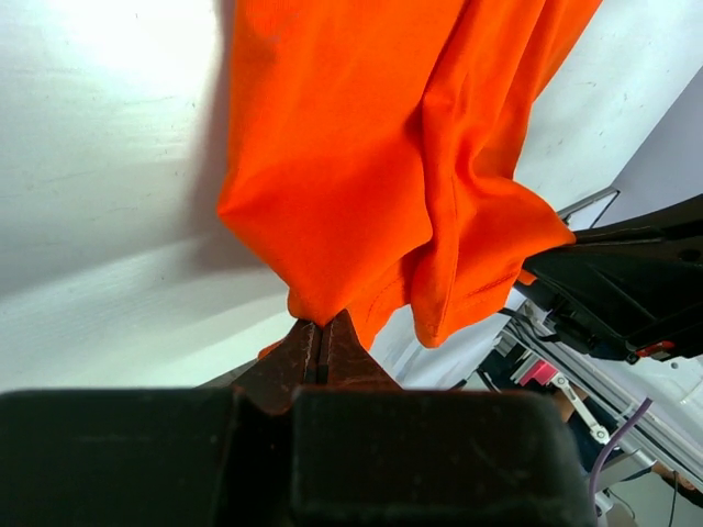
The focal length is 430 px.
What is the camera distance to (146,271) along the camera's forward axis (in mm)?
149

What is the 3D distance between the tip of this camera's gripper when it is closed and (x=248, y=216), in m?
0.043

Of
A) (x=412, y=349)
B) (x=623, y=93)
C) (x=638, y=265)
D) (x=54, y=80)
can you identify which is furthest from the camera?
(x=412, y=349)

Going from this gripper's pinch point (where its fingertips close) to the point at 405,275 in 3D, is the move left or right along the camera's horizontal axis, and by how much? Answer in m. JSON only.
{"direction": "right", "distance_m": 0.035}

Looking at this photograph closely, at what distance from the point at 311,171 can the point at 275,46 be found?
49 mm

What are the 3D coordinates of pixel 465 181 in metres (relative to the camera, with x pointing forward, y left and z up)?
(0.214, -0.061, 0.043)

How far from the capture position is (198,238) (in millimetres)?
155

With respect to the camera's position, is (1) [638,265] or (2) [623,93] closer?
(1) [638,265]

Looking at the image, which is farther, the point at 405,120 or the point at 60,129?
the point at 405,120

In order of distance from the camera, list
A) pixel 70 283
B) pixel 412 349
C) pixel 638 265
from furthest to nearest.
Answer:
pixel 412 349
pixel 638 265
pixel 70 283

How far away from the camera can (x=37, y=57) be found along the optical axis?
3.55 inches

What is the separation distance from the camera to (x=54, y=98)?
97 millimetres

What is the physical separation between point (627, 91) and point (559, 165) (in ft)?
0.286

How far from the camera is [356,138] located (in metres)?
0.168

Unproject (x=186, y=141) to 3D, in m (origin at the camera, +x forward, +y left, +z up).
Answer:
(0.126, 0.046, 0.037)

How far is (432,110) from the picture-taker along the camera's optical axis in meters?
0.182

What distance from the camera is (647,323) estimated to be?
0.794 ft

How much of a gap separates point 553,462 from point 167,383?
20.1cm

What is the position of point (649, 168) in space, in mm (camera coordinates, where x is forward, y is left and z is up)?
(638, -458, 149)

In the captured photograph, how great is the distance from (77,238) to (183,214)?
0.033 metres

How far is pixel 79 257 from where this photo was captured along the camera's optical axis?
12.8 cm

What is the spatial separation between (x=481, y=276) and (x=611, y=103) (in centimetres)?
27.3

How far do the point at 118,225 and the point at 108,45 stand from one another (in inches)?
2.05

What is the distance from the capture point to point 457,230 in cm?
20.3

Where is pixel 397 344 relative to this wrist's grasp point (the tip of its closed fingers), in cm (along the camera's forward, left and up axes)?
(27.0, -5.8, -5.7)

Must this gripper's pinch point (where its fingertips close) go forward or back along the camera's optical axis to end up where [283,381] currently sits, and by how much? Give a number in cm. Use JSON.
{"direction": "back", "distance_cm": 6.7}

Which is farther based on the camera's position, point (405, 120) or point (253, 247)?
point (405, 120)
